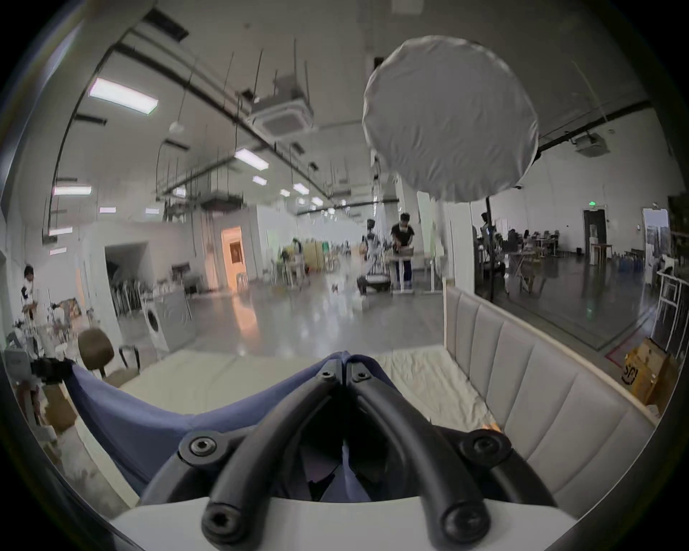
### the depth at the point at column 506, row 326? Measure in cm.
49.0 cm.

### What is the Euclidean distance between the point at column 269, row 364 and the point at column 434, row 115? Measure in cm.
160.8 cm.

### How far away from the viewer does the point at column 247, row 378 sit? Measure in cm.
100.8 cm.

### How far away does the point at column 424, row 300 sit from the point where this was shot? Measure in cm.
341.8 cm.

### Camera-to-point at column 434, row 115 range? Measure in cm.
62.4 cm.

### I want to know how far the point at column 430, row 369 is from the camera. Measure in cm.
86.1 cm.

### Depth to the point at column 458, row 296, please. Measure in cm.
87.8 cm.

